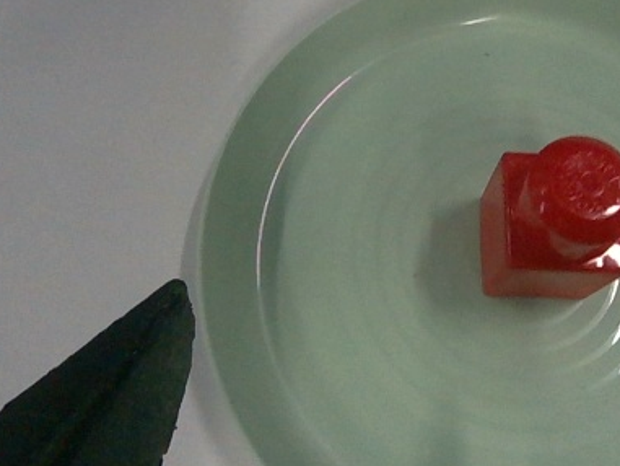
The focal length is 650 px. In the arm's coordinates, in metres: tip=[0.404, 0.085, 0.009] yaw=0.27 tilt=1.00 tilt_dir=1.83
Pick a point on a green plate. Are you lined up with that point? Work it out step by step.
Green plate: pixel (363, 403)
Going straight down, the gripper lands at: (428, 380)
Error right in the picture ≈ -0.017 m
Error up in the picture ≈ -0.007 m
Picture right, in the arm's axes = (cos(yaw), sin(yaw)) = (cos(0.27), sin(0.27)) = (0.964, 0.267)
Picture up, in the arm's axes = (-sin(yaw), cos(yaw)) = (-0.267, 0.964)
Move = error right · picture right + error up · picture up = -0.017 · (0.964, 0.267) + (-0.007) · (-0.267, 0.964) = (-0.015, -0.011) m
New position = tip + move = (0.404, 0.085) + (-0.015, -0.011) = (0.389, 0.074) m
Length of the move = √((-0.015)² + (-0.011)²) = 0.019 m
Lined up (within 0.02 m)? 0.019 < 0.02, so yes
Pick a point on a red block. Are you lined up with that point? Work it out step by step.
Red block: pixel (557, 222)
Going straight down, the gripper lands at: (428, 380)
Error right in the picture ≈ 0.025 m
Error up in the picture ≈ 0.028 m
Picture right, in the arm's axes = (cos(yaw), sin(yaw)) = (cos(0.27), sin(0.27)) = (0.964, 0.267)
Picture up, in the arm's axes = (-sin(yaw), cos(yaw)) = (-0.267, 0.964)
Move = error right · picture right + error up · picture up = 0.025 · (0.964, 0.267) + 0.028 · (-0.267, 0.964) = (0.017, 0.034) m
New position = tip + move = (0.404, 0.085) + (0.017, 0.034) = (0.421, 0.119) m
Length of the move = √(0.017² + 0.034²) = 0.038 m
Lined up (within 0.02 m)? 0.038 ≥ 0.02, so no
